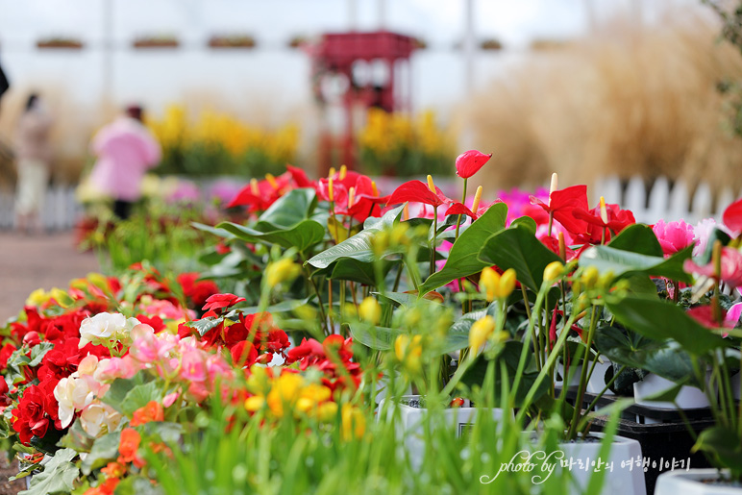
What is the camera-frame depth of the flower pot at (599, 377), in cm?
292.2
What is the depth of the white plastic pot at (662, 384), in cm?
272.6
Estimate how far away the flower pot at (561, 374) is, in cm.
292.0
